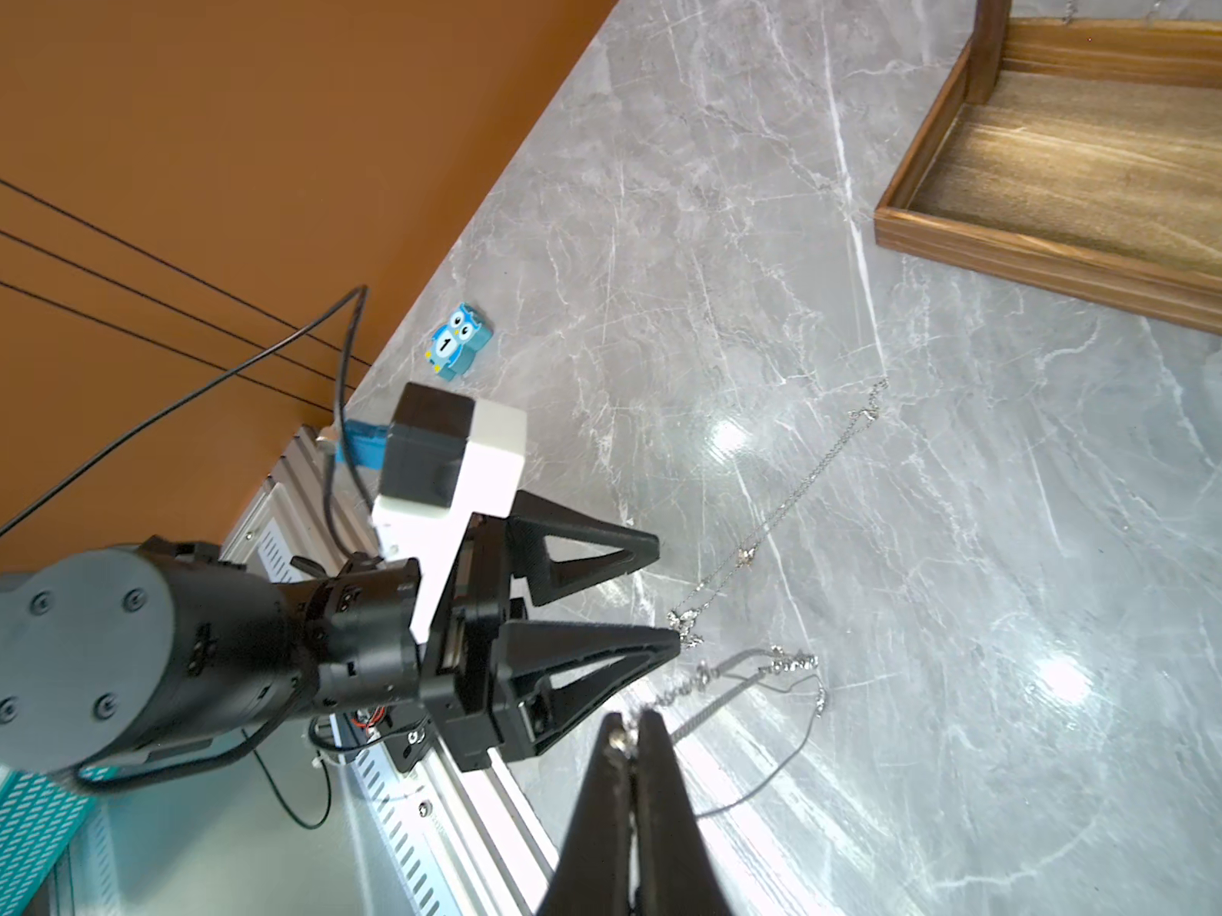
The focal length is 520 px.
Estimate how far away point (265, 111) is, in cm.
48.5
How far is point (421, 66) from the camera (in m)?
0.547
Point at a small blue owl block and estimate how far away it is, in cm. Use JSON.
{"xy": [461, 337], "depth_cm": 53.8}
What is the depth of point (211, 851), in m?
0.520
